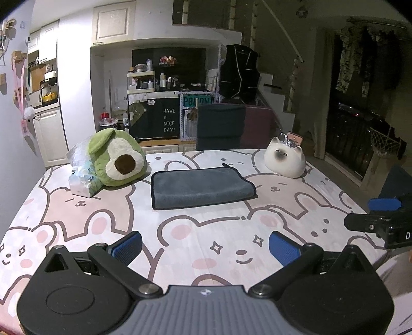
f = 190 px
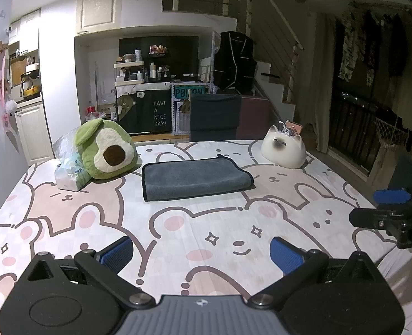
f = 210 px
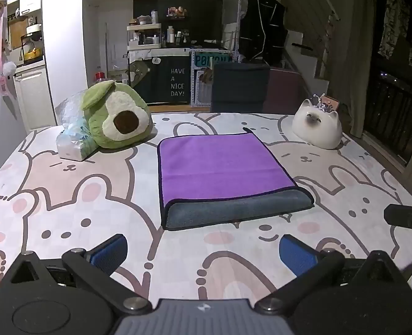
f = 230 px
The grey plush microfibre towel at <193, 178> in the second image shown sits 23 inches from the camera.
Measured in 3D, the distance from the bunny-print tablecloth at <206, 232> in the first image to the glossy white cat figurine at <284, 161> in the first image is 16 inches.
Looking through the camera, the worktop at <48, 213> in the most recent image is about 15 inches away.
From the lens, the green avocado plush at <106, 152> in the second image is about 22 inches away.
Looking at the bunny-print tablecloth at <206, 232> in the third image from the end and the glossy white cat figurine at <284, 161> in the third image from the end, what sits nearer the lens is the bunny-print tablecloth.
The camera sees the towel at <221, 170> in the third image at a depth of 20 inches.
